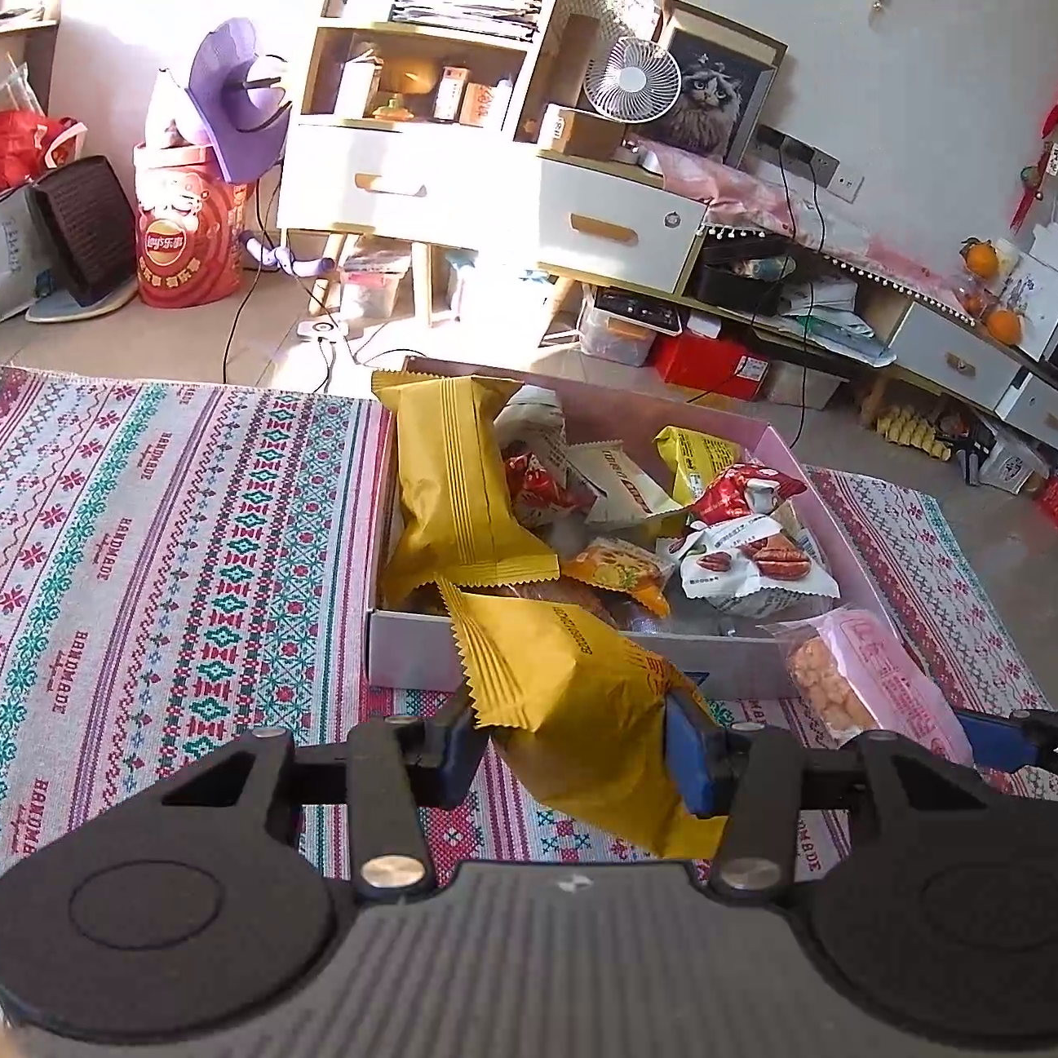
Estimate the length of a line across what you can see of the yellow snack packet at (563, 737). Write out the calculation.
Physical span ≈ 4.3 cm
Edge pixels: (529, 792), (626, 638)
Apparent span = √((626 - 529)² + (792 - 638)²) = 182 px
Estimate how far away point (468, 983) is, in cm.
4.4
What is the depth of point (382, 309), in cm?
110.7
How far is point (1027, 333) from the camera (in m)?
1.245
